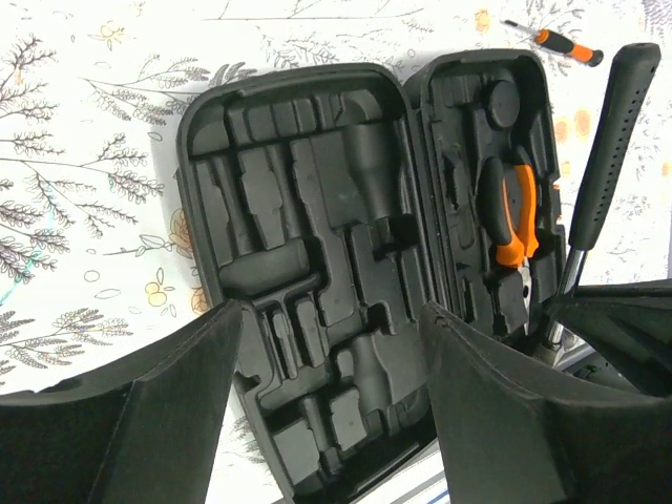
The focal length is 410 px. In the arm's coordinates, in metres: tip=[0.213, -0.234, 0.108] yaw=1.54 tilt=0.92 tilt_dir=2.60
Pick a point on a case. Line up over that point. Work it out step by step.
Case: at (328, 179)
Going straight down, the gripper lands at: (244, 277)
Offset right in the picture ≈ 0.050 m
Offset up in the picture ≈ 0.055 m
Picture right, in the arm's axes = (cos(yaw), sin(yaw)) = (cos(1.54), sin(1.54)) = (0.031, 1.000)
Picture up, in the arm's axes = (-sin(yaw), cos(yaw)) = (-1.000, 0.031)
Move = offset right × picture right + offset up × picture up = 0.050 × (0.031, 1.000) + 0.055 × (-1.000, 0.031) = (-0.053, 0.052) m
Goal = tip + move = (0.213, -0.234) + (-0.053, 0.052) = (0.160, -0.182) m
Length of the move = √((-0.053)² + 0.052²) = 0.074 m
Lined up before moving (within 0.02 m)? 0.074 ≥ 0.02, so no
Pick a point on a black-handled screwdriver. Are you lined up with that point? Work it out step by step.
Black-handled screwdriver: at (635, 62)
Going straight down, the gripper lands at: (244, 277)
Offset right in the picture ≈ 0.139 m
Offset up in the picture ≈ 0.103 m
Picture right, in the arm's axes = (cos(yaw), sin(yaw)) = (cos(1.54), sin(1.54)) = (0.031, 1.000)
Picture up, in the arm's axes = (-sin(yaw), cos(yaw)) = (-1.000, 0.031)
Move = offset right × picture right + offset up × picture up = 0.139 × (0.031, 1.000) + 0.103 × (-1.000, 0.031) = (-0.099, 0.142) m
Goal = tip + move = (0.213, -0.234) + (-0.099, 0.142) = (0.114, -0.092) m
Length of the move = √((-0.099)² + 0.142²) = 0.173 m
Lined up (within 0.02 m)? 0.173 ≥ 0.02, so no
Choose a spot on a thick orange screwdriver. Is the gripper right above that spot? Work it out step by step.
Thick orange screwdriver: at (549, 39)
Going straight down, the gripper lands at: (244, 277)
Offset right in the picture ≈ 0.282 m
Offset up in the picture ≈ 0.189 m
Picture right, in the arm's axes = (cos(yaw), sin(yaw)) = (cos(1.54), sin(1.54)) = (0.031, 1.000)
Picture up, in the arm's axes = (-sin(yaw), cos(yaw)) = (-1.000, 0.031)
Move = offset right × picture right + offset up × picture up = 0.282 × (0.031, 1.000) + 0.189 × (-1.000, 0.031) = (-0.180, 0.288) m
Goal = tip + move = (0.213, -0.234) + (-0.180, 0.288) = (0.033, 0.054) m
Length of the move = √((-0.180)² + 0.288²) = 0.340 m
Lined up (within 0.02 m)? 0.340 ≥ 0.02, so no
